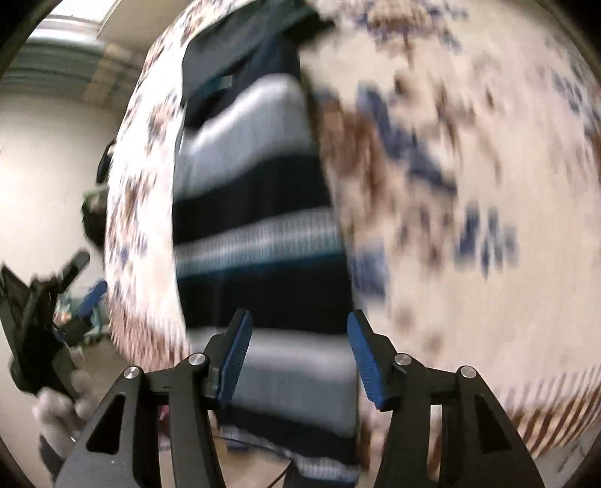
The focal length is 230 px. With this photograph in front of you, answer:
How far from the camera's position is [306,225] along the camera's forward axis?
138 mm

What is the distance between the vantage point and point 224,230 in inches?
6.41

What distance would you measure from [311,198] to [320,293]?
0.057 metres

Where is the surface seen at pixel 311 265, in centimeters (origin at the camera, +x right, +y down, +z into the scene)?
(0.6, 0.8, 13.7)

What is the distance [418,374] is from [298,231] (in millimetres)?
102

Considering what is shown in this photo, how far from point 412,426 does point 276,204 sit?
13.3 cm

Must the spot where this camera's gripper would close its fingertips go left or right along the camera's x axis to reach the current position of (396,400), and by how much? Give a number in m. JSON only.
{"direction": "right", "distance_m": 0.029}

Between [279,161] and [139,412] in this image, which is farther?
[279,161]

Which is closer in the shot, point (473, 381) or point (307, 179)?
point (473, 381)

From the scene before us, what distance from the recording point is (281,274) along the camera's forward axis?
142mm

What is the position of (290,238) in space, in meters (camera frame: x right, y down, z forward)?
(-0.006, -0.008, 0.140)

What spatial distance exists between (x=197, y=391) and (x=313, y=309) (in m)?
0.090

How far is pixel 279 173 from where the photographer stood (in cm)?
14.0

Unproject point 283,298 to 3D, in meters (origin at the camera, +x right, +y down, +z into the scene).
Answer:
(-0.012, 0.030, 0.143)

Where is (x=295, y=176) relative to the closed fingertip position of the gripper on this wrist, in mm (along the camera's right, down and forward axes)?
(-5, -83, 9)

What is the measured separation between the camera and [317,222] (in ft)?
0.448

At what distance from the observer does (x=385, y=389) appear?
61mm

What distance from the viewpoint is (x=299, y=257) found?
138mm

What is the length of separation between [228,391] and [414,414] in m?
0.060

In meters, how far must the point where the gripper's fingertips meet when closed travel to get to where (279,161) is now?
0.096

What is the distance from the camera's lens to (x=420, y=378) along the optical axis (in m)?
0.060

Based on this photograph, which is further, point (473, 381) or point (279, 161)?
point (279, 161)

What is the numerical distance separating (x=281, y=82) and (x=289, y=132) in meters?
0.046

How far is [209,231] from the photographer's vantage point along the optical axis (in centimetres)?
17.1
